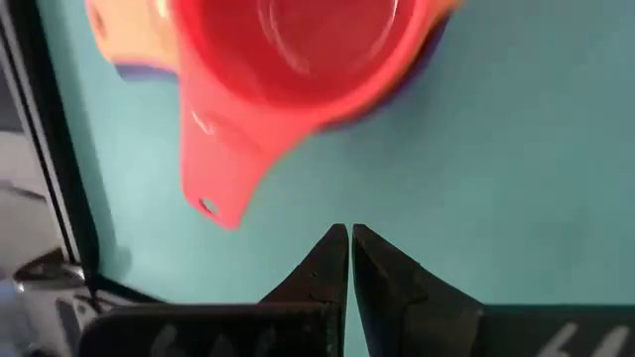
range to the spot at pixel (554, 82): 123 mm
the spot at pixel (320, 157) depth estimate: 166 mm
more distant of the spot at pixel (95, 156) / the spot at pixel (606, 47): the spot at pixel (95, 156)
the spot at pixel (148, 219) depth: 226 mm
range to the spot at pixel (540, 106): 128 mm
